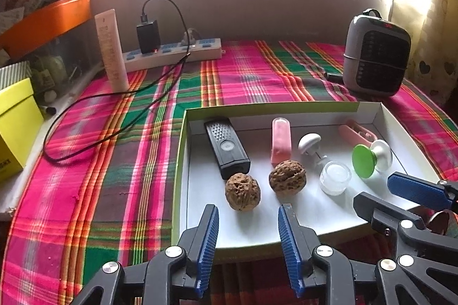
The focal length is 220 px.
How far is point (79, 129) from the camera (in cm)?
24.4
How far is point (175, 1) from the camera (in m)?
0.418
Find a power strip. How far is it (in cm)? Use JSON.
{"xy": [204, 49], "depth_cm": 37.9}
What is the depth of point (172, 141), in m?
0.228
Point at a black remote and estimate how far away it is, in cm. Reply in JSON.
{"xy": [231, 156], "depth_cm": 18.2}
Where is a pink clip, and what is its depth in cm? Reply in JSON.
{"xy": [352, 133], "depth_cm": 21.8}
